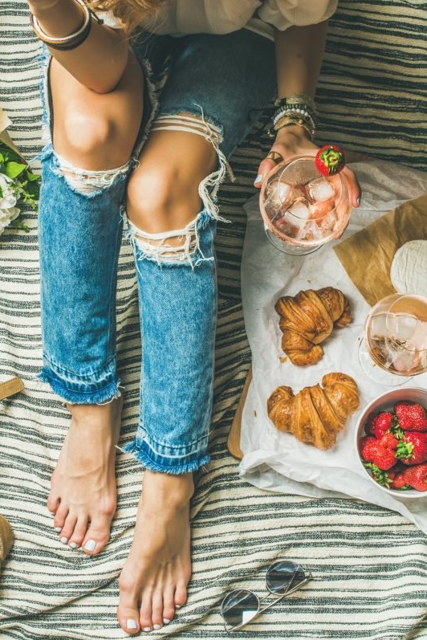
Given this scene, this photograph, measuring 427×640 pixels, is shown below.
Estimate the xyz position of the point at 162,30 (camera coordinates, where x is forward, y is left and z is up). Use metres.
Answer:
(1.18, 0.08, 0.46)

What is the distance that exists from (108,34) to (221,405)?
2.35 ft

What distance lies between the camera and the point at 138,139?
120cm

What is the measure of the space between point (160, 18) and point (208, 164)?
0.23m

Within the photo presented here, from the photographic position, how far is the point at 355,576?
1.39 m

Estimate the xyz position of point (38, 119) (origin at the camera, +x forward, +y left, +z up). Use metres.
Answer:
(1.46, 0.34, 0.40)

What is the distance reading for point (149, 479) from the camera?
134 centimetres

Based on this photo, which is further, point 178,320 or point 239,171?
point 239,171

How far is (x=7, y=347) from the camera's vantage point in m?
1.45

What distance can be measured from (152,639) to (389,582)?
44 cm

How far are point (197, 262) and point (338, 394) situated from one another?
0.36 meters

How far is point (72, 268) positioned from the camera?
4.02 ft

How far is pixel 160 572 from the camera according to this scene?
1374mm

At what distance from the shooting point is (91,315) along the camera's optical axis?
128 cm

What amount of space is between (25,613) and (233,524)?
0.41 metres

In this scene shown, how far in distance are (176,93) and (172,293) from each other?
0.32 meters

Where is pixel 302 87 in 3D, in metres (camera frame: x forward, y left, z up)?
(1.17, -0.14, 0.36)

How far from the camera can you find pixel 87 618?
1395 millimetres

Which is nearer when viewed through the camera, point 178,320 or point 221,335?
point 178,320

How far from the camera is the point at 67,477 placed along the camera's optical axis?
140cm
